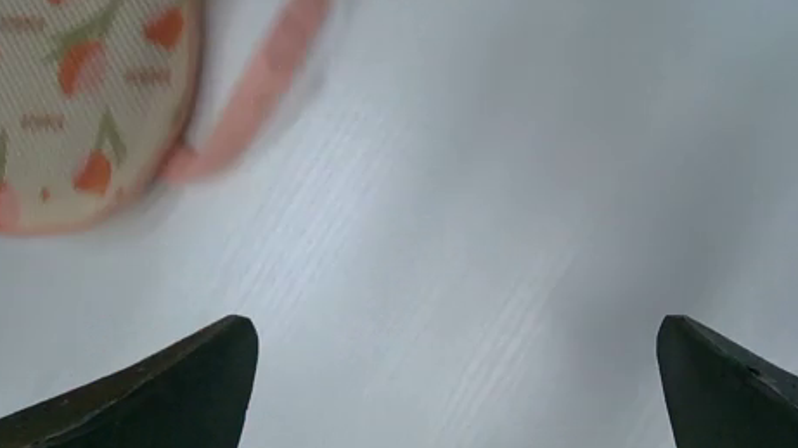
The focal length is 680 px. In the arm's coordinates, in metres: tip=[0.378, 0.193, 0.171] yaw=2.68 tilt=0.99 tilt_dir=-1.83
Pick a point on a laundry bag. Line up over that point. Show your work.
Laundry bag: pixel (57, 25)
Going straight down, the gripper lands at: (561, 313)
Gap right in the image: about -0.255 m
Gap up in the image: about 0.147 m
Image right, in the arm's axes = (cos(yaw), sin(yaw)) = (cos(2.68), sin(2.68)) = (-0.895, 0.445)
Image up, in the arm's axes = (-sin(yaw), cos(yaw)) = (-0.445, -0.895)
Move = gap right * image right + gap up * image up = -0.255 * (-0.895, 0.445) + 0.147 * (-0.445, -0.895) = (0.163, -0.245) m
New position = tip + move = (0.378, 0.193) + (0.163, -0.245) = (0.541, -0.052) m
Length of the move = sqrt(0.163^2 + (-0.245)^2) = 0.294 m
Lined up to begin with (within 0.02 m)? 0.294 >= 0.02, so no
